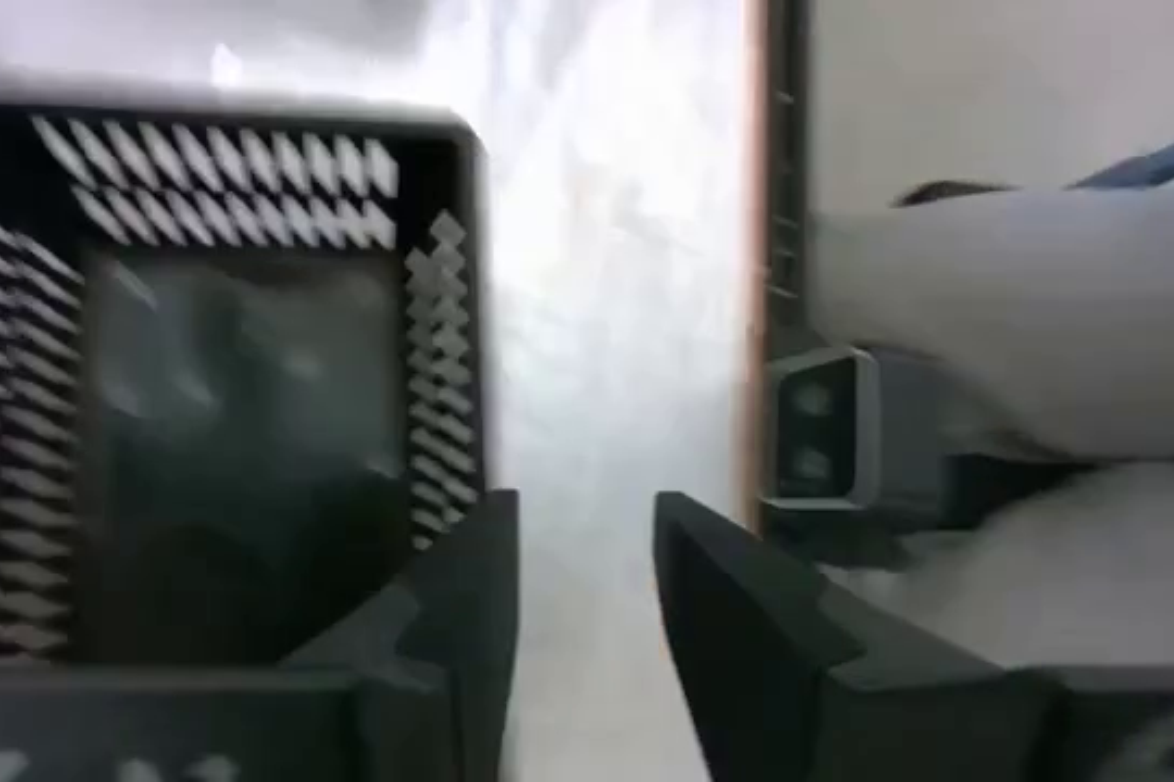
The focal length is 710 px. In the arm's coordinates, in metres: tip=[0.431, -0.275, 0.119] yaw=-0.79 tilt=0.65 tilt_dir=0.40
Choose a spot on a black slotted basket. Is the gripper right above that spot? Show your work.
Black slotted basket: at (72, 185)
Going straight down, the gripper lands at: (469, 544)
Offset right in the picture ≈ -0.109 m
Offset up in the picture ≈ 0.088 m
Picture right, in the arm's axes = (cos(yaw), sin(yaw)) = (cos(-0.79), sin(-0.79)) = (0.704, -0.710)
Picture up, in the arm's axes = (-sin(yaw), cos(yaw)) = (0.710, 0.704)
Move = offset right × picture right + offset up × picture up = -0.109 × (0.704, -0.710) + 0.088 × (0.710, 0.704) = (-0.014, 0.139) m
Goal = tip + move = (0.431, -0.275) + (-0.014, 0.139) = (0.417, -0.136) m
Distance to move = √((-0.014)² + 0.139²) = 0.140 m
Lined up (within 0.02 m)? 0.140 ≥ 0.02, so no
